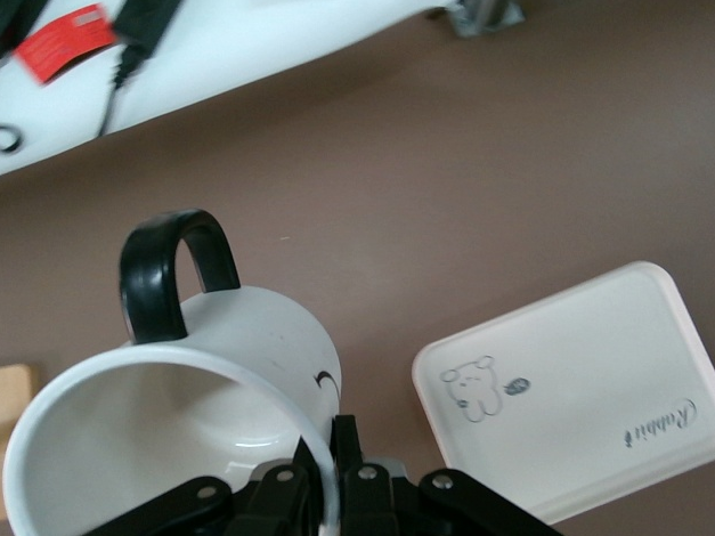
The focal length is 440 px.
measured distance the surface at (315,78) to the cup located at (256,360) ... 18.9 inches
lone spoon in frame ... no
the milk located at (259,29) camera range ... not in view
